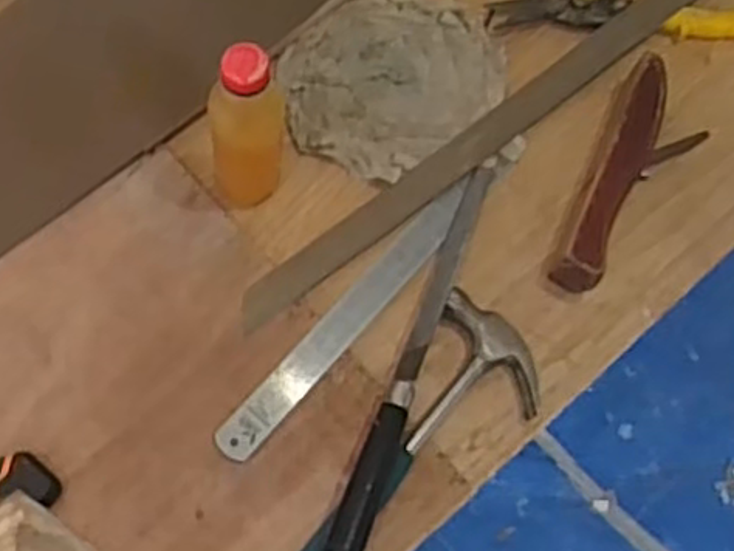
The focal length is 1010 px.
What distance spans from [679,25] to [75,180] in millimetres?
500

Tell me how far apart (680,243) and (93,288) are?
43.8 centimetres

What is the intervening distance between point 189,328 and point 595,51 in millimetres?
397

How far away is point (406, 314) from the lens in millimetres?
749

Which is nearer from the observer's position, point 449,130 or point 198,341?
point 198,341

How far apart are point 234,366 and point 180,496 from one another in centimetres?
9.6

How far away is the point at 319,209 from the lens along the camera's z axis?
2.509 feet

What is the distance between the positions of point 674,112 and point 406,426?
13.39 inches

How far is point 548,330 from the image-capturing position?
757mm

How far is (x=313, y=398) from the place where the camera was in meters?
0.71

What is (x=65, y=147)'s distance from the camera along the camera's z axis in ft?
2.33

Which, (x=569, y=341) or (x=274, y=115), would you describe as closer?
(x=274, y=115)

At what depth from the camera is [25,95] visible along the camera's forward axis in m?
0.68

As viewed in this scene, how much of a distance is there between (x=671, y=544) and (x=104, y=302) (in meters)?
0.89

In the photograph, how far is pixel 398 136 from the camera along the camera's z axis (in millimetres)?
783

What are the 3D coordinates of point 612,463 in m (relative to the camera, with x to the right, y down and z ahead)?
(0.312, 0.240, 1.344)

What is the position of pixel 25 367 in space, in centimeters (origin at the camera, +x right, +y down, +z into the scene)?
(-23.8, 6.4, 69.1)

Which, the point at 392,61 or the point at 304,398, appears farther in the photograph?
the point at 392,61

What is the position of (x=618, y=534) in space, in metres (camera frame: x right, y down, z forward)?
(0.311, 0.323, 1.312)

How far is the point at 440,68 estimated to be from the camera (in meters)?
0.80

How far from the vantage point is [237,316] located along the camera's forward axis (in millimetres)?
724
